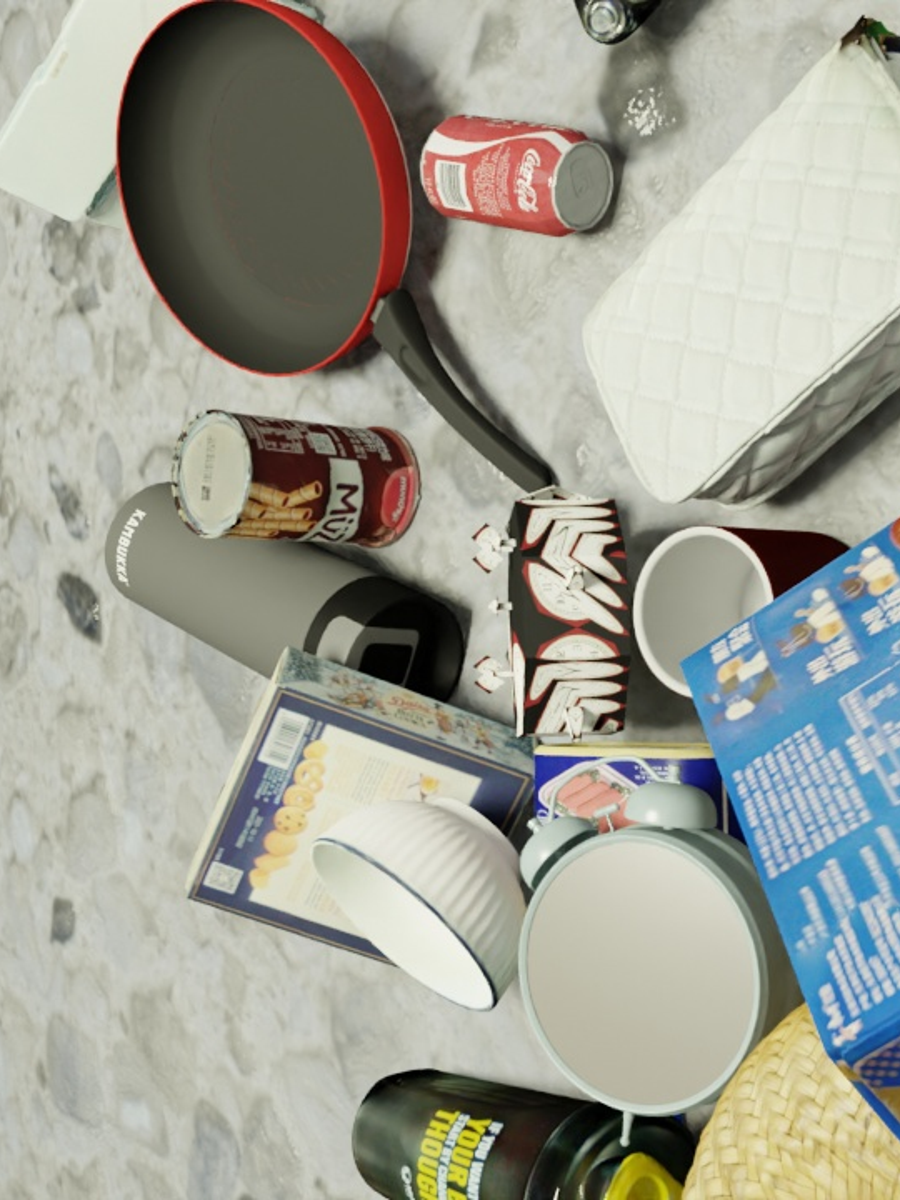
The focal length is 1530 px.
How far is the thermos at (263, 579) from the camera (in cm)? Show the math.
Edges: (107, 534), (458, 679)
Real size across the view ≈ 22.2 cm
Apparent size = √((458 - 107)² + (679 - 534)²) = 380 px
Distance from the camera = focal length · real size / apparent size = 1530 · 22.2 / 380 = 89.4 cm
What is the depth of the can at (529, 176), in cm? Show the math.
Edges: (419, 159), (614, 191)
Real size across the view ≈ 10.1 cm
Apparent size = √((614 - 419)² + (191 - 159)²) = 198 px
Distance from the camera = focal length · real size / apparent size = 1530 · 10.1 / 198 = 78.0 cm
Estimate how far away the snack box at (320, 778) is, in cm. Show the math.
Edges: (250, 724), (520, 822)
Real size across the view ≈ 15.1 cm
Apparent size = √((520 - 250)² + (822 - 724)²) = 287 px
Distance from the camera = focal length · real size / apparent size = 1530 · 15.1 / 287 = 80.5 cm
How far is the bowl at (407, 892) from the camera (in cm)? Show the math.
Edges: (322, 885), (523, 885)
Real size across the view ≈ 9.8 cm
Apparent size = 523 - 322 = 201 px
Distance from the camera = focal length · real size / apparent size = 1530 · 9.8 / 201 = 74.6 cm
